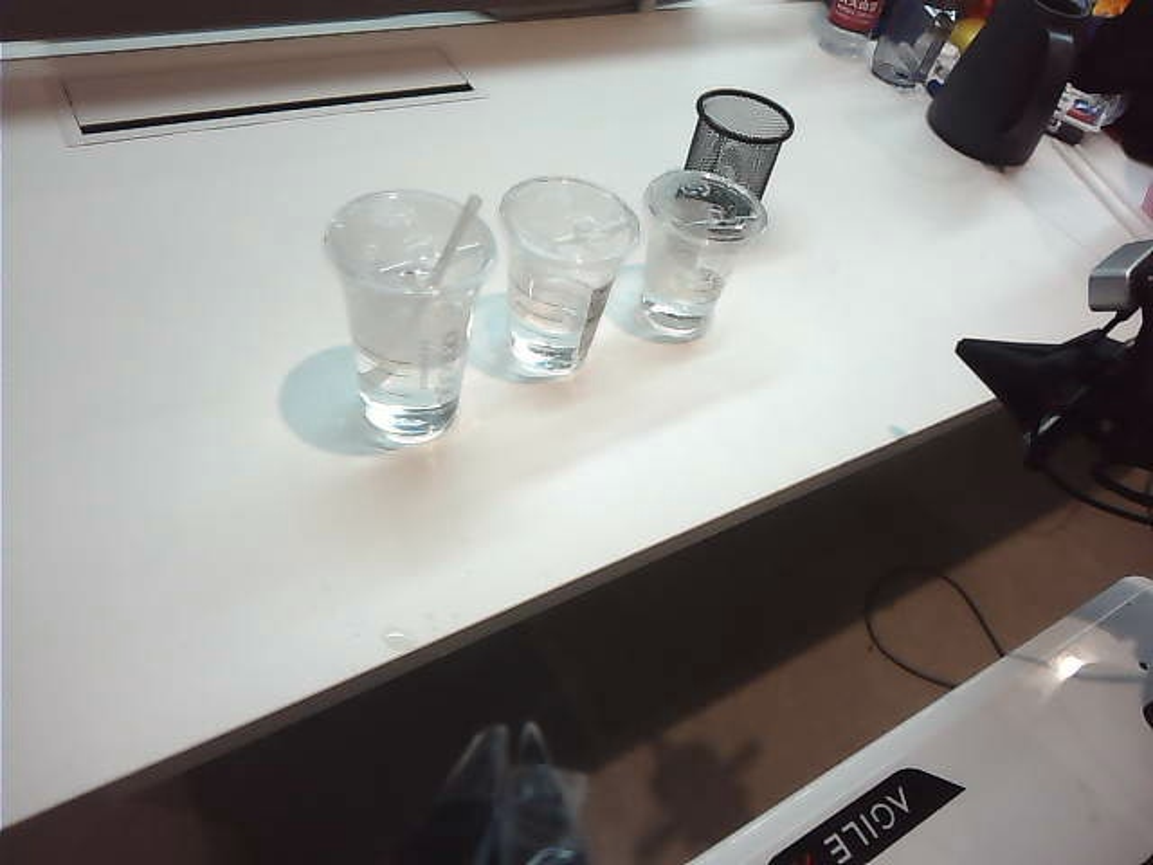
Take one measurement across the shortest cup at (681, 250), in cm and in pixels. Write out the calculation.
Physical size ≈ 12.5 cm
Edge pixels: (644, 316), (724, 176)
Size in pixels = sqrt((724 - 644)^2 + (316 - 176)^2) = 161 px
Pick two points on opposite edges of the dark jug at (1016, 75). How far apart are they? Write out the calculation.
Physical size ≈ 11.5 cm
Edge pixels: (968, 51), (1058, 96)
Size in pixels = sqrt((1058 - 968)^2 + (96 - 51)^2) = 101 px
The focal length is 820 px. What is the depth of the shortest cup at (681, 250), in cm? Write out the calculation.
Distance from the camera = focal length * physical size / size in pixels = 820 * 12.5 / 161 = 63.7 cm
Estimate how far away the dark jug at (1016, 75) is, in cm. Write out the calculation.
Distance from the camera = focal length * physical size / size in pixels = 820 * 11.5 / 101 = 93.4 cm
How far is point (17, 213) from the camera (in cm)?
64.2
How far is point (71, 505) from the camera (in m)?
0.490
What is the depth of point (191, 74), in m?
0.811
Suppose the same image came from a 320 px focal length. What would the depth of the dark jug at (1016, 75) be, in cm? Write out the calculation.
Distance from the camera = focal length * physical size / size in pixels = 320 * 11.5 / 101 = 36.4 cm
